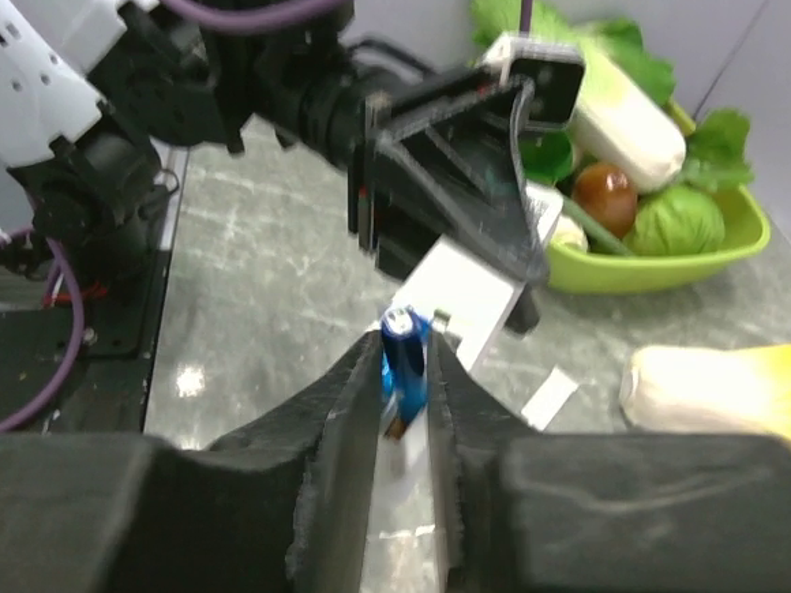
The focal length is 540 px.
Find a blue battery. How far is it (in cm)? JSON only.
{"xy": [404, 329], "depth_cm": 14.2}
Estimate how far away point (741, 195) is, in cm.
57.5
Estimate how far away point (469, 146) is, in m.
0.238
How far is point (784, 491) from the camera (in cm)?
3.2
